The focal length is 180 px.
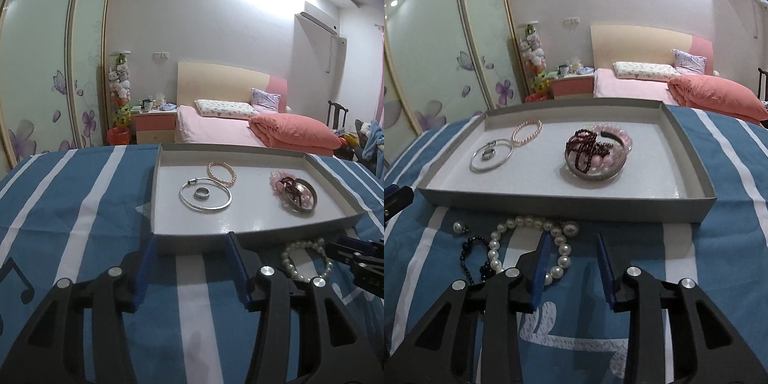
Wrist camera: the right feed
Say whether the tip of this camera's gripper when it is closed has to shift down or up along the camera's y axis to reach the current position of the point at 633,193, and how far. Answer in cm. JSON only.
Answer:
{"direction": "up", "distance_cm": 3.5}

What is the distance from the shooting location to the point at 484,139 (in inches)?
11.08

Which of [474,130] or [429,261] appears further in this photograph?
[474,130]

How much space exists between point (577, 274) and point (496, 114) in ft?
1.02

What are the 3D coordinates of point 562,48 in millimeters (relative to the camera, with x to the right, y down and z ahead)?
(-153, -1623, 1592)

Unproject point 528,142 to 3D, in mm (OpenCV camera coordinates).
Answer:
(-68, -71, 250)

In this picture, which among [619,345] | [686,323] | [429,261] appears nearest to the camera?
[686,323]

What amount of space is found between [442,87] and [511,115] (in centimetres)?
105.9

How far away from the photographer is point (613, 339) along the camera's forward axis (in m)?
0.09

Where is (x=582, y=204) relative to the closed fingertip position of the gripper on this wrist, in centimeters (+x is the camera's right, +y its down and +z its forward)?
(0.5, -2.7, 0.3)

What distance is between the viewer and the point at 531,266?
82mm

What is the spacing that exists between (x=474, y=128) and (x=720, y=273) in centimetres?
39.0

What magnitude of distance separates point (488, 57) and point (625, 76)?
125.7 cm

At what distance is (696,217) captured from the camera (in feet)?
0.42

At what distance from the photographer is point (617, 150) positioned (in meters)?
0.19

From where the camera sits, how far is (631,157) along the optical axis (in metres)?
0.20

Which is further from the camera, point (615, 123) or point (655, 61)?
point (655, 61)

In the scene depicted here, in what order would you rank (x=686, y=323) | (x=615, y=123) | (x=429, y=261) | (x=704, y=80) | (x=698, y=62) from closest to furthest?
(x=686, y=323)
(x=429, y=261)
(x=615, y=123)
(x=704, y=80)
(x=698, y=62)

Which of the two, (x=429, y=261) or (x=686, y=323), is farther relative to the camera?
(x=429, y=261)

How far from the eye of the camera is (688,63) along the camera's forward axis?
1321 mm

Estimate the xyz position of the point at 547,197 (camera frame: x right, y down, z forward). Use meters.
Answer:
(-0.020, 0.004, 0.132)

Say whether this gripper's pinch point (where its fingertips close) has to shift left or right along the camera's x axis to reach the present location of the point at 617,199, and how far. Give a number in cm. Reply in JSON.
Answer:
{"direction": "right", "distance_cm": 2.9}

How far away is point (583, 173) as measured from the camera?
0.18 m

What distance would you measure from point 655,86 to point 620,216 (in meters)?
1.55

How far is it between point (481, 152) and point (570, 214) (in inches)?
7.77

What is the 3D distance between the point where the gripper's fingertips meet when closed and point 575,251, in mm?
13

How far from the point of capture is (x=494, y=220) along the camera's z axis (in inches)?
6.47
